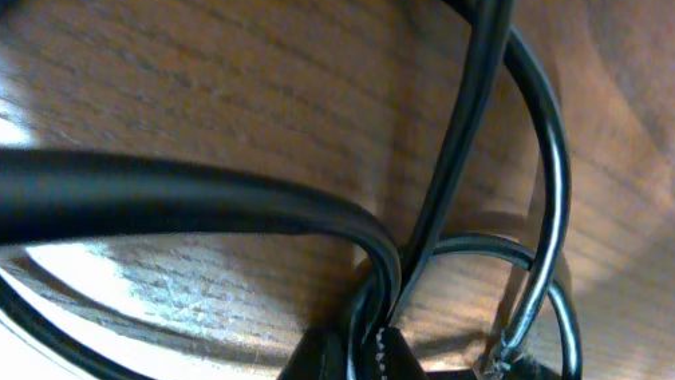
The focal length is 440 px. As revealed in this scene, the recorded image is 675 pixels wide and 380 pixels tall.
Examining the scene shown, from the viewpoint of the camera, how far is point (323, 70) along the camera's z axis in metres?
0.07

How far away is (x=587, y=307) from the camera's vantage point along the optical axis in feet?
0.39

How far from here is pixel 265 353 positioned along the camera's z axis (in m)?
0.09

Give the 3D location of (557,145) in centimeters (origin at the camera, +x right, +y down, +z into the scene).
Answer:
(4.2, -0.9, 8.1)

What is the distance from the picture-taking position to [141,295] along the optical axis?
0.08m

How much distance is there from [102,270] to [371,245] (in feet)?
0.15

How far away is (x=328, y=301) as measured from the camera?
0.09 meters

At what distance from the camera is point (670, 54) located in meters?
0.08

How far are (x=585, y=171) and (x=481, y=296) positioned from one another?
0.04 meters

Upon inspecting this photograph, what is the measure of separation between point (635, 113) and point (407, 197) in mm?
51

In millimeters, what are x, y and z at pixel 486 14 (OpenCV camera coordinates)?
(22, -26, 65)

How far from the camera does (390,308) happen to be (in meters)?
0.09

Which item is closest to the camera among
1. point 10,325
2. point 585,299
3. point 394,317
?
point 10,325

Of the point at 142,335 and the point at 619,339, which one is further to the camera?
the point at 619,339

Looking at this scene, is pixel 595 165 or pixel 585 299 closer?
pixel 595 165

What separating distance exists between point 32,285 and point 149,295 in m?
0.02

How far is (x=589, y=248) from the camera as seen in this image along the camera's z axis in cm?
10.5

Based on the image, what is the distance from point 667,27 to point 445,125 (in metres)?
0.05

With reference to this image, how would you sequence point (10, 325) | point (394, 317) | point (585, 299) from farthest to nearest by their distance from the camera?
point (585, 299), point (394, 317), point (10, 325)

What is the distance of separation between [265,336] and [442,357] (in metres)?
0.05

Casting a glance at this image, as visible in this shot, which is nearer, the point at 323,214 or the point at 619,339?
the point at 323,214

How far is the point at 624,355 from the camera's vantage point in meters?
0.14

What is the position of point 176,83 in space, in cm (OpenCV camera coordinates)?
(-2.3, -1.5, 6.2)
